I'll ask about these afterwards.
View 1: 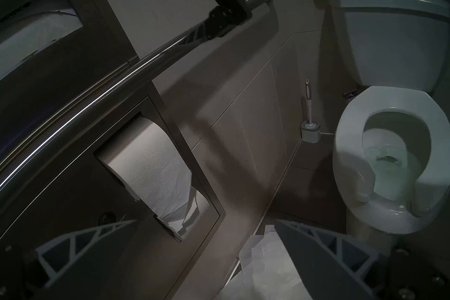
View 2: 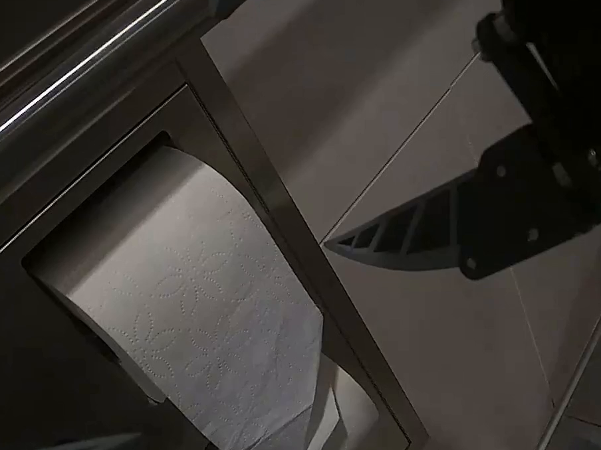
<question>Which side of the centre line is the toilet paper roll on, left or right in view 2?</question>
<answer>left</answer>
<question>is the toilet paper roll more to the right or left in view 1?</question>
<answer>left</answer>
